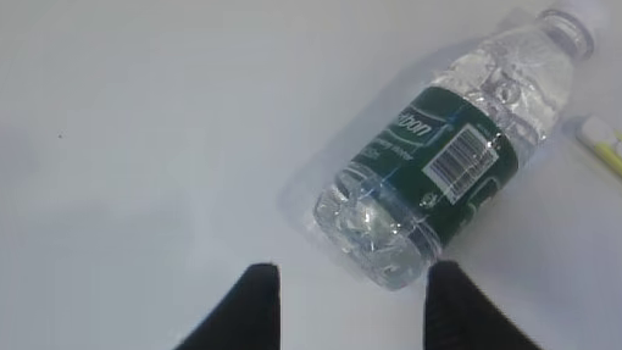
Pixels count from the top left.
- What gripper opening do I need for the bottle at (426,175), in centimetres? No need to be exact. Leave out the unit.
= 6
